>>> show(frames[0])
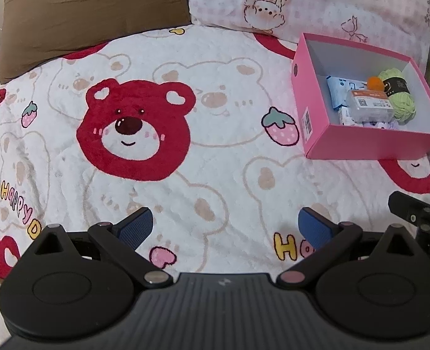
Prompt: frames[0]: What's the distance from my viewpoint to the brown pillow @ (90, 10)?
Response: It's 39.6 cm away.

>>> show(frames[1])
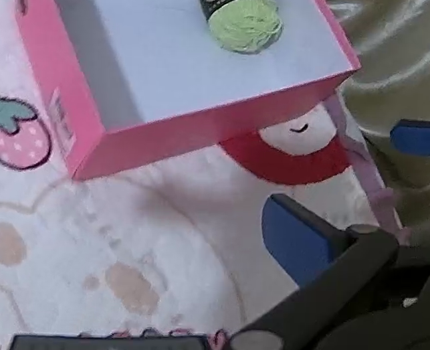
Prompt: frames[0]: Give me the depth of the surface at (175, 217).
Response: That's 33.4 cm.

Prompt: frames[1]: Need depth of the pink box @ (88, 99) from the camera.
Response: Close to 33.4 cm.

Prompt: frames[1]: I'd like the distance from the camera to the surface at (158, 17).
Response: Looks like 52.5 cm.

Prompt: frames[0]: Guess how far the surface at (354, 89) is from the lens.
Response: Its depth is about 38.8 cm.

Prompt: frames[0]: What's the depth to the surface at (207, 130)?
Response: Close to 39.5 cm.

